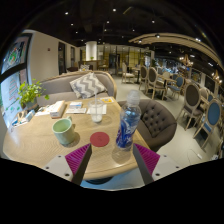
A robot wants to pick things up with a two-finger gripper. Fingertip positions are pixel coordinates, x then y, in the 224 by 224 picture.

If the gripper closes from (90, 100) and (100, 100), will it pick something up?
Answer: Yes

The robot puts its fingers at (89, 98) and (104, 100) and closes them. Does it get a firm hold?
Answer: Yes

